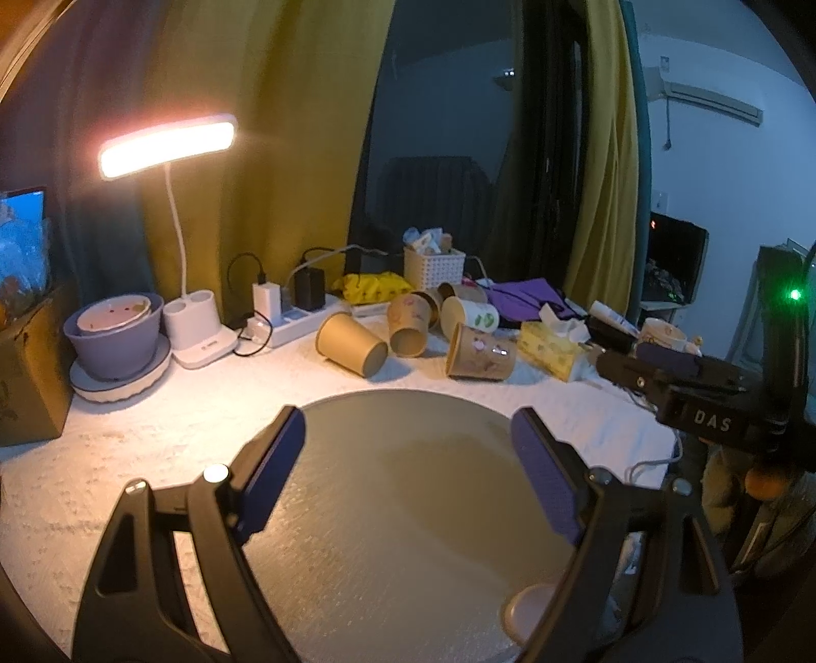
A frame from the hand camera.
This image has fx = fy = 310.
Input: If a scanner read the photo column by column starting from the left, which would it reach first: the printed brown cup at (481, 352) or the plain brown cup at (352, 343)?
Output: the plain brown cup
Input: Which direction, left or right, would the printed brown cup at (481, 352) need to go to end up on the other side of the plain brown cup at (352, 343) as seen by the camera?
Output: left
